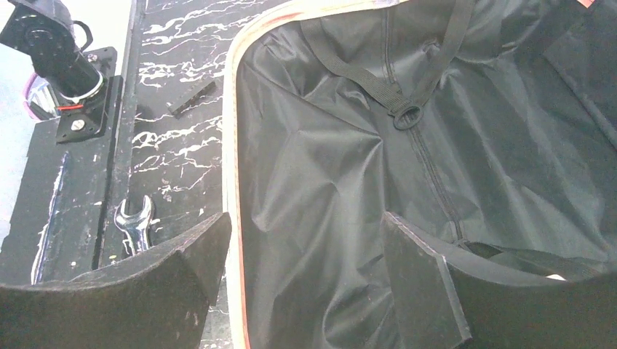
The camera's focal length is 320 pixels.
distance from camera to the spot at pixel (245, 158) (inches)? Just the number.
11.5
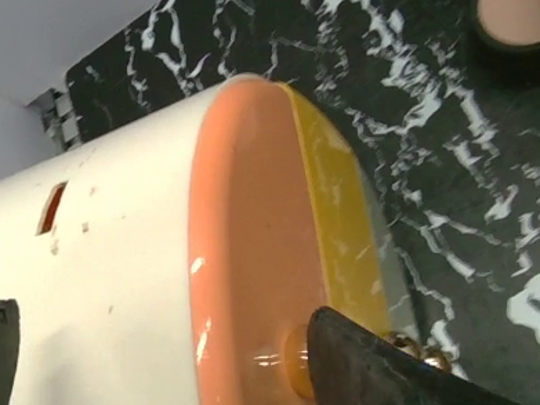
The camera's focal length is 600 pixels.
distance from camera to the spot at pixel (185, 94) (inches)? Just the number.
18.9
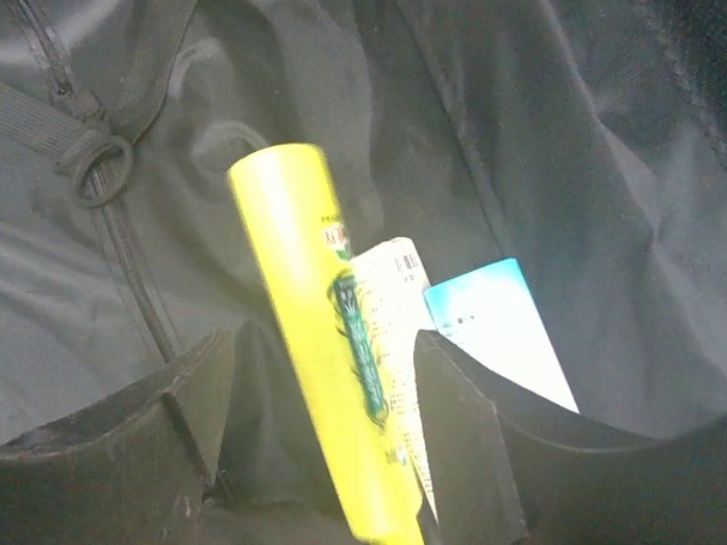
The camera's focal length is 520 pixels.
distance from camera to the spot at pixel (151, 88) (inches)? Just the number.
10.1
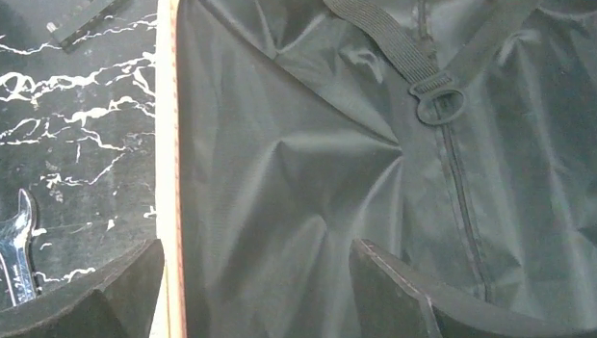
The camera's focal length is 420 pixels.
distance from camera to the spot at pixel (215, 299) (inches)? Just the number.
8.8
